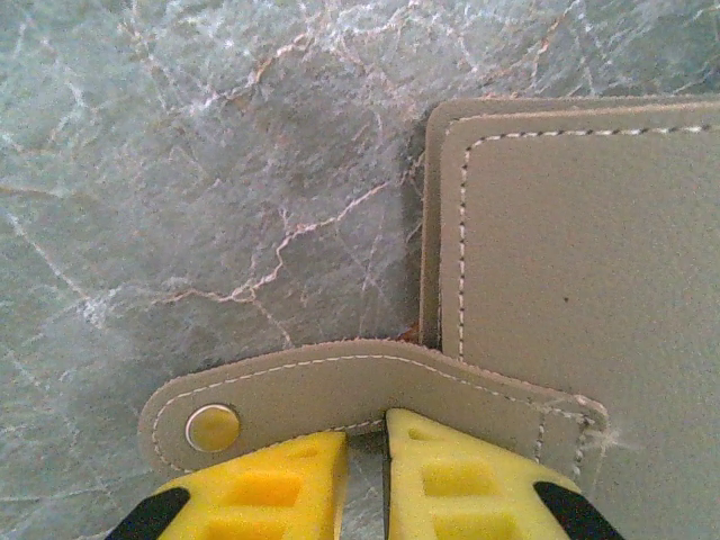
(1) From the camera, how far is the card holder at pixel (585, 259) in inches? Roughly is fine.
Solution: 3 inches.
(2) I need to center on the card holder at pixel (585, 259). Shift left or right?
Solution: Right.
